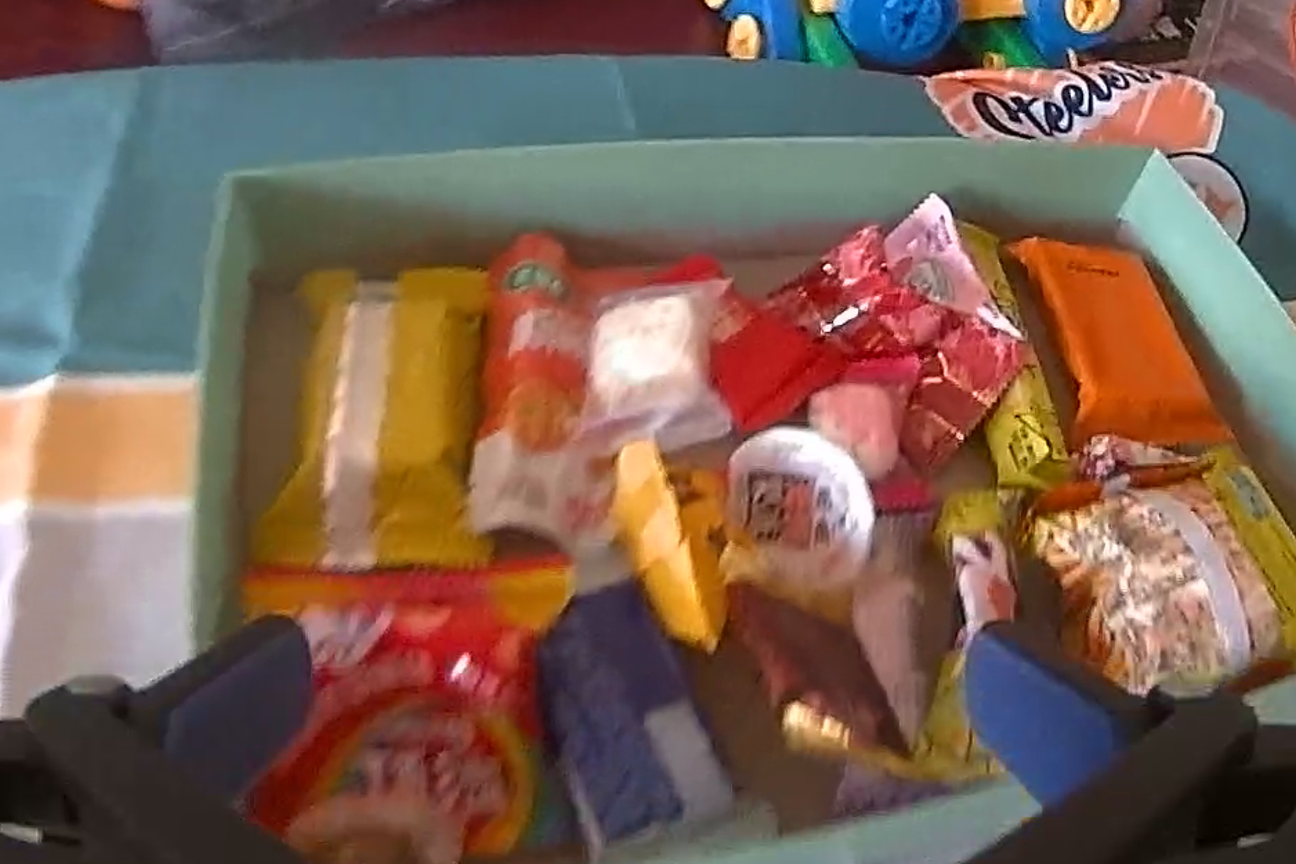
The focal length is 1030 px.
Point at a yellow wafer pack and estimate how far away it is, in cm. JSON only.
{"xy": [380, 415], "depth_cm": 30.2}
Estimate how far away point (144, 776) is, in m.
0.075
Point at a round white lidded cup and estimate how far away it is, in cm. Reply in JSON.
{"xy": [802, 505], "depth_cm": 28.8}
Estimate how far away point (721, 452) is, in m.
0.315
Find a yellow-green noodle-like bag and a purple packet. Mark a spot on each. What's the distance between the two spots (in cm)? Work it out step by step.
Yellow-green noodle-like bag: pixel (1176, 566), depth ≈ 26.0 cm
Purple packet: pixel (627, 722), depth ≈ 25.3 cm
Offset across the image ≈ 16.0 cm
Depth offset = 26.0 - 25.3 = 0.7 cm
Total distance = √(offset across the image² + depth offset²) = √(16.0² + 0.7²) = 16.0 cm
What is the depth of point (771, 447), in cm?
29.2
